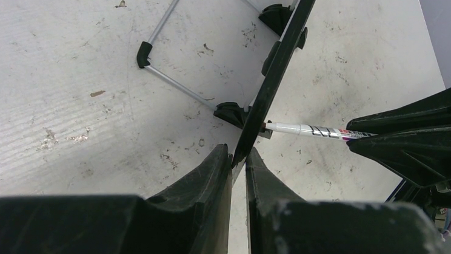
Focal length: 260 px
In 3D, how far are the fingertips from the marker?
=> 3.4 inches
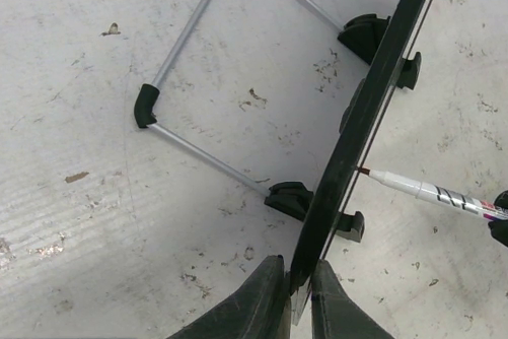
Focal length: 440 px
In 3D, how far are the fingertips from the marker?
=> 4.8 inches
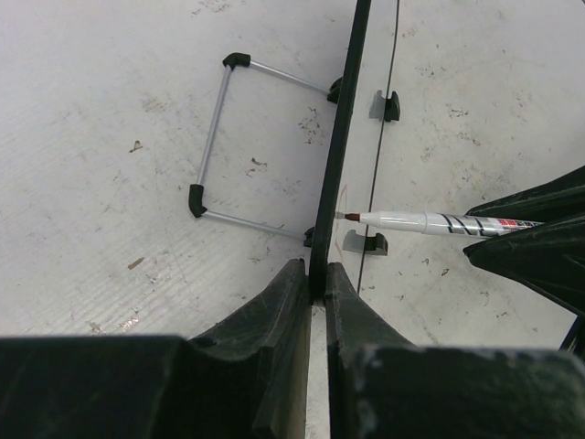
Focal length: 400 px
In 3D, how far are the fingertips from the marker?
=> 3.2 inches
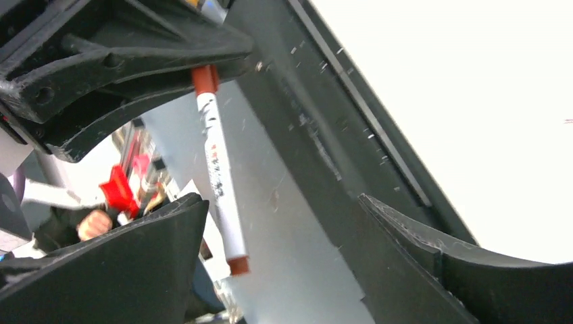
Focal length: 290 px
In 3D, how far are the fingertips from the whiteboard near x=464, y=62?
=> 7.0 inches
